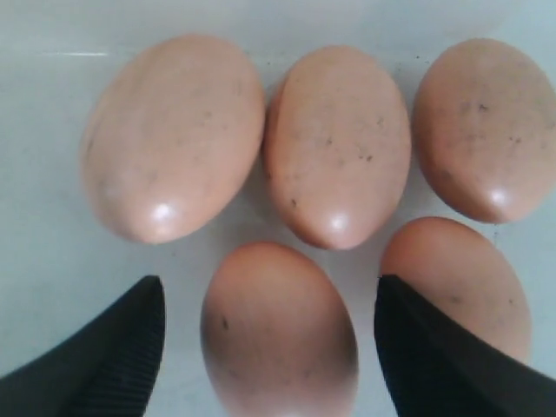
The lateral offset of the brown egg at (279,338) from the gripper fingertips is 0.001 meters to the right.
